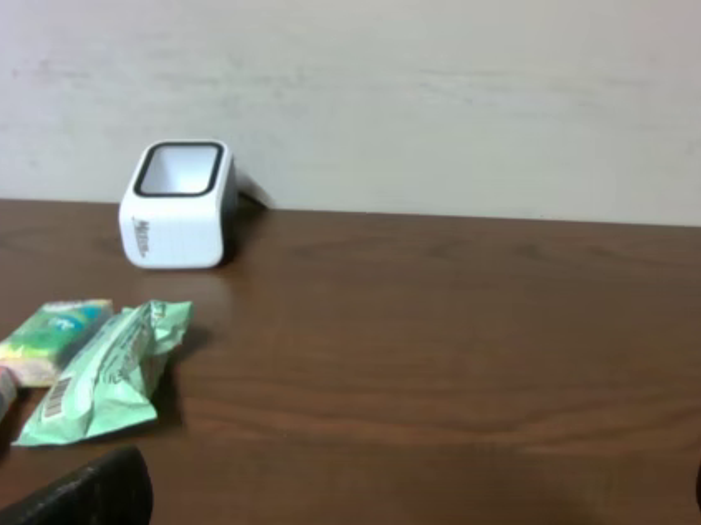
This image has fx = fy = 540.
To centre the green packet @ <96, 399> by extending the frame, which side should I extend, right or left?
Left.

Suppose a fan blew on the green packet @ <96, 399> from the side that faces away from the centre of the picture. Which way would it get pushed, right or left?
Right.

